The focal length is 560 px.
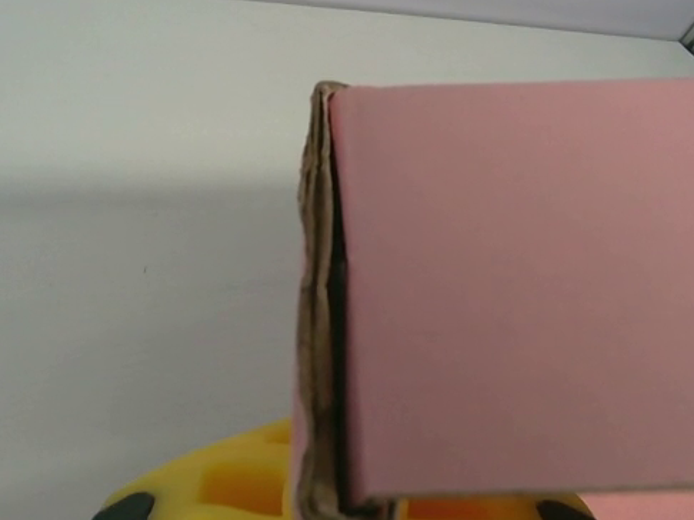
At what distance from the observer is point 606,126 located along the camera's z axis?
73 millimetres

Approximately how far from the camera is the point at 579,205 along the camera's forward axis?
6.8 cm

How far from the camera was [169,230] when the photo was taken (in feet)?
0.963

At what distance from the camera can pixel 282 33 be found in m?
0.436

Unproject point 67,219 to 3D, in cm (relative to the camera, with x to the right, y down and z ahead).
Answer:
(-14.0, -2.1, 28.0)

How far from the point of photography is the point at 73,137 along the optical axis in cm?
31.3

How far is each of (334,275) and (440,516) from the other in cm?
2.9

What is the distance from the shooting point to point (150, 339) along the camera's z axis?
0.838 ft

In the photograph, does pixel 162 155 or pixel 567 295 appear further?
pixel 162 155

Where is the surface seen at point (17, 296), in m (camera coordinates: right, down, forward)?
(-0.146, 0.016, 0.249)

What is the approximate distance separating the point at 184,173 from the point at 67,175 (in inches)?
2.40

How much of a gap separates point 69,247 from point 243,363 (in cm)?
10.3

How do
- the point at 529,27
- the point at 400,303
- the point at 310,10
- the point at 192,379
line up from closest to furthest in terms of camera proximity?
the point at 400,303 < the point at 192,379 < the point at 310,10 < the point at 529,27

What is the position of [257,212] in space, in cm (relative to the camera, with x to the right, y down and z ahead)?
(-5.1, -2.7, 31.8)

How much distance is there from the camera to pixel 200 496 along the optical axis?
0.218ft

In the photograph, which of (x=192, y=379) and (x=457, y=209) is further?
(x=192, y=379)

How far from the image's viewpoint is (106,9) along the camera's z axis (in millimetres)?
391

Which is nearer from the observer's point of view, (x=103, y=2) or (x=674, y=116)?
(x=674, y=116)

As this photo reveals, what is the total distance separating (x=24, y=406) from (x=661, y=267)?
0.236 metres

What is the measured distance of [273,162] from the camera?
0.346 m

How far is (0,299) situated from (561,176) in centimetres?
25.3

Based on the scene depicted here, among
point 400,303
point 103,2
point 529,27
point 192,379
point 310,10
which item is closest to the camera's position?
point 400,303

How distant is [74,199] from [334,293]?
26.5cm
